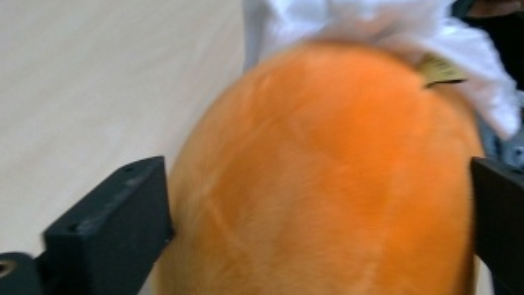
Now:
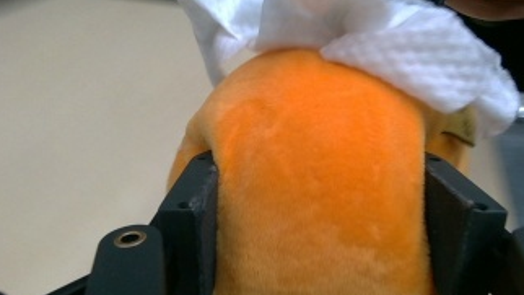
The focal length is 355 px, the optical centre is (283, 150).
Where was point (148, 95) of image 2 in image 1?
[129, 22]
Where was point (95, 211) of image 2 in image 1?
[74, 134]
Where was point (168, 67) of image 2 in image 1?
out of view
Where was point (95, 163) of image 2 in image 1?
[71, 86]
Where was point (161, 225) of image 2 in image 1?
on the gripper
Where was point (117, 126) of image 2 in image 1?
[95, 50]
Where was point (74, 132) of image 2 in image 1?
[45, 51]
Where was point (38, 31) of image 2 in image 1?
out of view
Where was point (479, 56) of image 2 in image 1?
moved
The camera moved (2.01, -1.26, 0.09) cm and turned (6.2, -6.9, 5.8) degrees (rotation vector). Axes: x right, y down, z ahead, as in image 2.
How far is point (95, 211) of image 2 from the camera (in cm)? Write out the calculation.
Match in image 1: (74, 134)
Lens distortion: small
Corrected for the turn = (74, 134) rotated by (-6.2, 6.9, -5.8) degrees = (129, 190)
Disparity in x = 129 - 95 = 34 px
Pixels from centre = 129 - 283 = -154 px
Depth = (focal length * move right - pixels from centre * move ahead) / disparity = (355 * 2.01 - (-154) * 0.09) / 34 = (713.55 - (-13.86)) / 34 = 727.41 / 34 = 21.4 cm
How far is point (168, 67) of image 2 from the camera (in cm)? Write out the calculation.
Match in image 1: out of view, so can't triangulate
Estimated depth ~ 35.8 cm
